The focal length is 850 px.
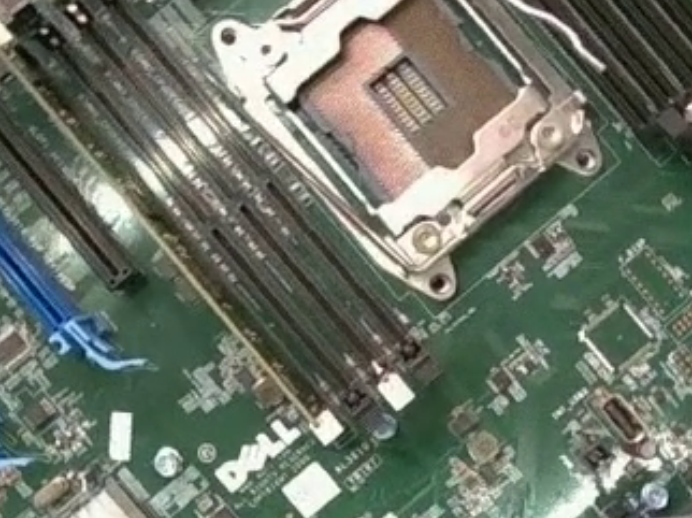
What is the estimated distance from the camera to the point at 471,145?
244mm

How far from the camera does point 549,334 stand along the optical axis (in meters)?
0.242

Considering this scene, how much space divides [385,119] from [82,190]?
0.090m

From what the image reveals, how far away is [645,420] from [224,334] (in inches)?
4.92

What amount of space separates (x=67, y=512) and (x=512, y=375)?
13.4 centimetres

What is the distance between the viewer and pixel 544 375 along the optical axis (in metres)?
0.241

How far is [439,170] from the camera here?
0.789 feet

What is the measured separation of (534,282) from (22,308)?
0.148 meters

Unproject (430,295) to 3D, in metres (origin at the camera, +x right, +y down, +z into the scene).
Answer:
(0.025, 0.011, 0.243)

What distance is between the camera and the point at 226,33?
253mm

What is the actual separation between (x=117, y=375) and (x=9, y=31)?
9.9cm

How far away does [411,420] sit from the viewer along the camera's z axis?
24.2cm

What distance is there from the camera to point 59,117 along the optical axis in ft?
0.824

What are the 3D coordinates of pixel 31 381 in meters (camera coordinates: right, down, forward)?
(-0.090, 0.035, 0.248)

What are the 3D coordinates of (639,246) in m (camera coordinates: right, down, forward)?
(0.086, -0.004, 0.242)

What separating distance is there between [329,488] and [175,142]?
0.109 metres

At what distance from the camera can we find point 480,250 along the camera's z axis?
0.802ft

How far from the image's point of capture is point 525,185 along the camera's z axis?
240mm
